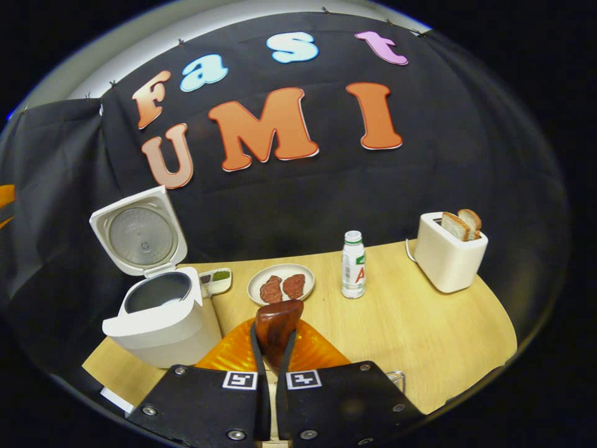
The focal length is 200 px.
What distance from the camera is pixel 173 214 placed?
1.361 feet

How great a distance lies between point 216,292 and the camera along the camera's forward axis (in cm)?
59.3

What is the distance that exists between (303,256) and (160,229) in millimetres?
512

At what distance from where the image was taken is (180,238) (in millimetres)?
449

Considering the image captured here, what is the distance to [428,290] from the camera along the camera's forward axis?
42.6 cm

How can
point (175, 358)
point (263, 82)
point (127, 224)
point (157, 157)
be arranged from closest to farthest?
1. point (175, 358)
2. point (127, 224)
3. point (263, 82)
4. point (157, 157)

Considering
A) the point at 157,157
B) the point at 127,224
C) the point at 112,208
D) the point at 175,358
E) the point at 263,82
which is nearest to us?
the point at 175,358

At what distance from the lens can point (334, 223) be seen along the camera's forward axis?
796 mm

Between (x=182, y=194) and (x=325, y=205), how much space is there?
0.610 m

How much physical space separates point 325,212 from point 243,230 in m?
0.350

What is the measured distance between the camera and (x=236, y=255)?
885 millimetres

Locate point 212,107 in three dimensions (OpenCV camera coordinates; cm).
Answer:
(-30.9, -51.1, 59.4)

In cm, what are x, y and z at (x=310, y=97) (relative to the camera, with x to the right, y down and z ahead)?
(6.0, -51.2, 58.4)

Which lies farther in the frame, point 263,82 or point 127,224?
point 263,82

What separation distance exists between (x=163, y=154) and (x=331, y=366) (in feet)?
3.135

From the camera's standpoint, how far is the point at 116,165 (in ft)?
2.237

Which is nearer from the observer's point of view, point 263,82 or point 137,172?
point 263,82

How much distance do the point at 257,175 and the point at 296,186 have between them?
0.155 meters

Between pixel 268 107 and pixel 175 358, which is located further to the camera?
pixel 268 107

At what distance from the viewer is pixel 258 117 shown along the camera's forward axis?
61.8 cm

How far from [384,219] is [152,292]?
0.875 meters

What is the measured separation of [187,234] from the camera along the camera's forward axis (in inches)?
33.51

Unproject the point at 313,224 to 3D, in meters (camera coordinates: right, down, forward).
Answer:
(0.062, 0.004, 0.801)
